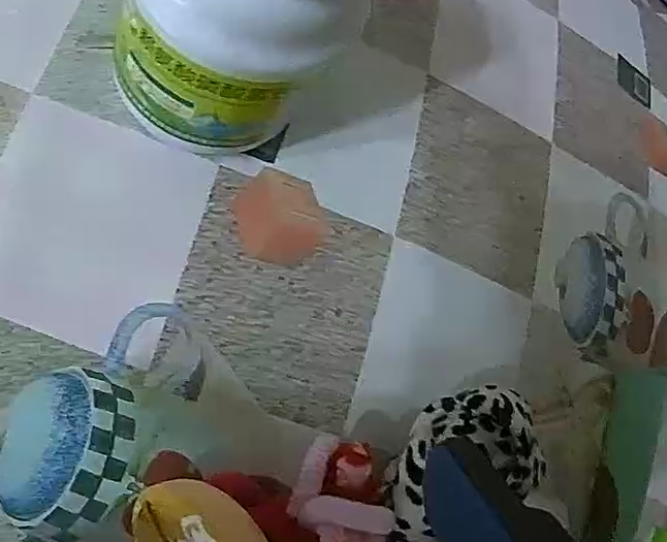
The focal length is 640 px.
Depth ordering question: the checkered tablecloth at pixel (18, 197) in front of pixel (254, 178) relative to the camera? Yes.
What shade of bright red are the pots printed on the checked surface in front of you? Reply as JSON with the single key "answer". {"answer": "The printed pots are not red; they are blue."}
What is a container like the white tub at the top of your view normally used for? Storing things
Looking at this photo, what's the depth of pixel (120, 490)? (in inches) 6.2 inches.
Looking at this photo, is pixel (116, 90) farther from the camera than pixel (417, 467)? Yes.
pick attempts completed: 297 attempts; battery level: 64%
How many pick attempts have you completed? I have completed 297 pick attempts.
Work out how far pixel (248, 454) is from the camera's viewpoint. (in inches) 6.9 inches.
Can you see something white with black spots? Yes, near the bottom.
